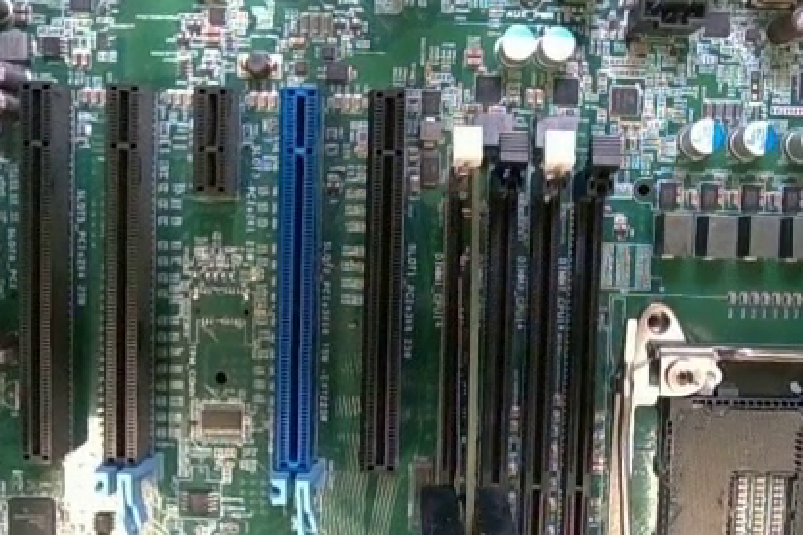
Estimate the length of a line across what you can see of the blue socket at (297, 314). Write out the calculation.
Real size ~ 9.1 cm
Opposite edges: (294, 478), (303, 85)
Apparent size = sqrt((303 - 294)**2 + (478 - 85)**2) = 393 px
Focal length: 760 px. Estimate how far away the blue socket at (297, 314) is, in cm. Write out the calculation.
Distance from the camera = focal length * real size / apparent size = 760 * 9.1 / 393 = 17.6 cm
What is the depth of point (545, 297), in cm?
18.3
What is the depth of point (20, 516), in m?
0.187
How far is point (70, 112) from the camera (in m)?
0.182
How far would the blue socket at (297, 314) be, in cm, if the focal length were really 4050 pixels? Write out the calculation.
Distance from the camera = focal length * real size / apparent size = 4050 * 9.1 / 393 = 93.8 cm
